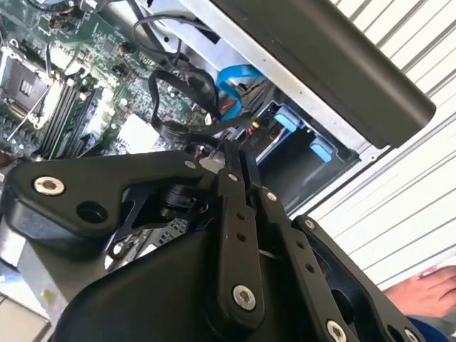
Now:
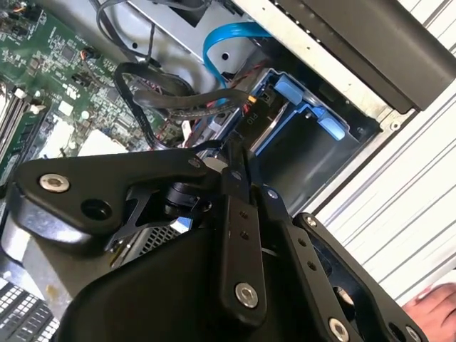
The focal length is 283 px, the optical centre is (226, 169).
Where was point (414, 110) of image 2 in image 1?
[389, 147]
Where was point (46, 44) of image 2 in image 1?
[90, 38]
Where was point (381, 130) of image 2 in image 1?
[360, 160]
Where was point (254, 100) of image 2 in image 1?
[257, 126]
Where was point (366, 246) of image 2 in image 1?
[370, 229]
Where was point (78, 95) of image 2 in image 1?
[117, 84]
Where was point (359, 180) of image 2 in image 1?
[369, 171]
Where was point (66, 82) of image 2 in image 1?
[107, 71]
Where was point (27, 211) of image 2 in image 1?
moved
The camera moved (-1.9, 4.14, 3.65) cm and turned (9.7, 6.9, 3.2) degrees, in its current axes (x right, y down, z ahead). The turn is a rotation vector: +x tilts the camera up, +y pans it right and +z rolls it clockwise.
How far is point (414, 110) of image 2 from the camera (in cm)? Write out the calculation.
Match in image 1: (389, 147)
Lens distortion: small
With the camera's turn undone = (389, 147) rotated by (-9.7, -6.9, -3.2) degrees = (346, 187)
Shift in y = 187 - 110 = 77 px
Pixels from centre = 187 - 169 = 18 px
Depth = (focal length * move down - pixels from centre * move ahead) / shift = (283 * 4.14 - 18 * 3.65) / 77 = (1171.62 - 65.7) / 77 = 1105.92 / 77 = 14.4 cm
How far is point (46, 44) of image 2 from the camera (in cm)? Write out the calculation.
Match in image 1: (90, 38)
Lens distortion: small
With the camera's turn undone = (90, 38) rotated by (-9.7, -6.9, -3.2) degrees = (49, 94)
Shift in y = 94 - 44 = 50 px
Pixels from centre = 94 - 169 = -75 px
Depth = (focal length * move down - pixels from centre * move ahead) / shift = (283 * 4.14 - (-75) * 3.65) / 50 = (1171.62 - (-273.75)) / 50 = 1445.37 / 50 = 28.9 cm
